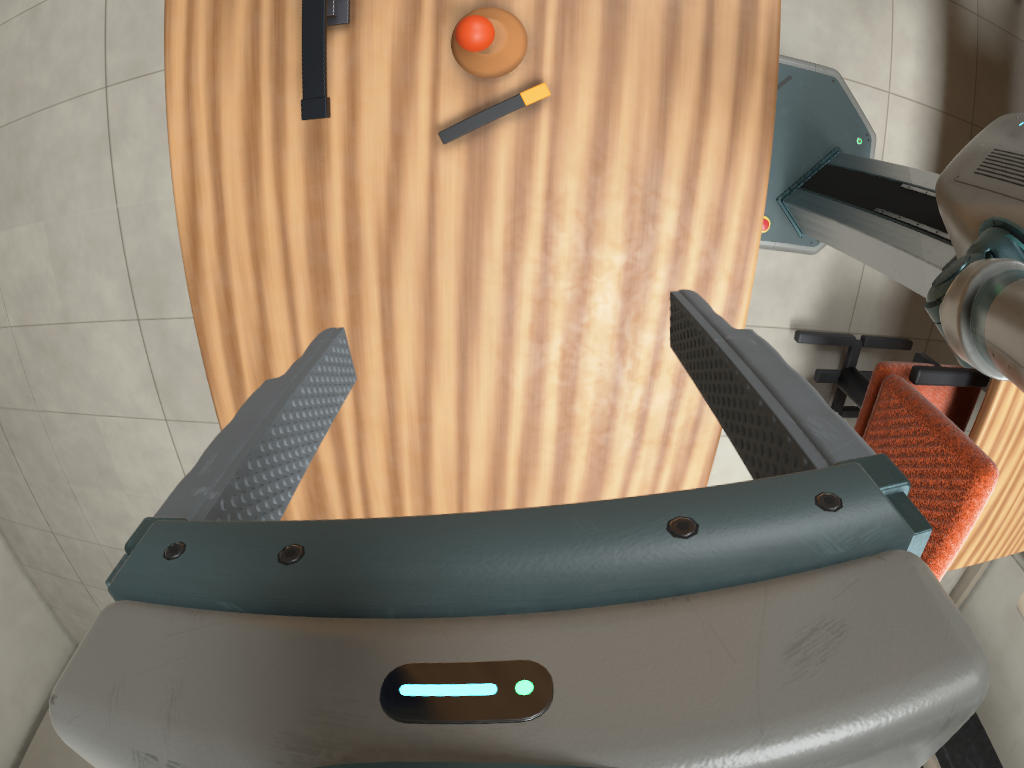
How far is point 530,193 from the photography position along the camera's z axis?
0.76m

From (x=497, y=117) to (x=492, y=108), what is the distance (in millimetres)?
15

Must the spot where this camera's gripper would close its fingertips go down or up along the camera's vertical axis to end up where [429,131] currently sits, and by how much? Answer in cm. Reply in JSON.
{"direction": "up", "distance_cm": 35.3}

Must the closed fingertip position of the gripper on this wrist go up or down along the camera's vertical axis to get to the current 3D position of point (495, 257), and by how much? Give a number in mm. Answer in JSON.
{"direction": "up", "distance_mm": 177}

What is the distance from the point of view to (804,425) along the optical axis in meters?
0.11

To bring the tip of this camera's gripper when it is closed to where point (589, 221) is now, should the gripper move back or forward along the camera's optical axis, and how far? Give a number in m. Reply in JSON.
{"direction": "forward", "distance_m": 0.573}

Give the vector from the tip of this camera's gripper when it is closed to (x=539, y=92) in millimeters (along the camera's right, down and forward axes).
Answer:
(40, -390, 463)

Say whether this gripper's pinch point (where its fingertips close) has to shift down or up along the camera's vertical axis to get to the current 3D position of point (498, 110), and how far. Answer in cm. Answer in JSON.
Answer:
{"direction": "up", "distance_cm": 36.7}

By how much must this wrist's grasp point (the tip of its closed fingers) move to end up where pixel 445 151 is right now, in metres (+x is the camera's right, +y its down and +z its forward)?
(-0.097, -0.325, 0.524)

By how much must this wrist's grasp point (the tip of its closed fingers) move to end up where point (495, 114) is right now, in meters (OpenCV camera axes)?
(-0.022, -0.362, 0.479)

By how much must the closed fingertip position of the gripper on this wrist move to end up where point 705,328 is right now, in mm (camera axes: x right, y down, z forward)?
(63, 1, -46)

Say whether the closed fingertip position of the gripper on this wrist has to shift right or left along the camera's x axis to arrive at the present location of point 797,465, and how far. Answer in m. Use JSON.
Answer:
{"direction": "right", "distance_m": 0.063}

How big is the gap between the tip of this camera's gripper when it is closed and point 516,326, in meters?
0.66

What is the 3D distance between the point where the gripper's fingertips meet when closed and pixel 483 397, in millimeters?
721

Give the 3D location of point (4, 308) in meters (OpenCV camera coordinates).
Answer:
(-2.349, -0.349, 1.647)

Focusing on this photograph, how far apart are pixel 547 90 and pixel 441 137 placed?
0.17m

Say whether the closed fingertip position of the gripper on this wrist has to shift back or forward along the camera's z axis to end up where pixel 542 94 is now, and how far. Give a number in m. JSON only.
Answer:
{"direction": "forward", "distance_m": 0.464}

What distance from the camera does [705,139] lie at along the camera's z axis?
0.71 metres

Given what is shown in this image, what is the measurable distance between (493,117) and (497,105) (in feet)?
0.06

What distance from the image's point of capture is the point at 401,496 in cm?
103.3
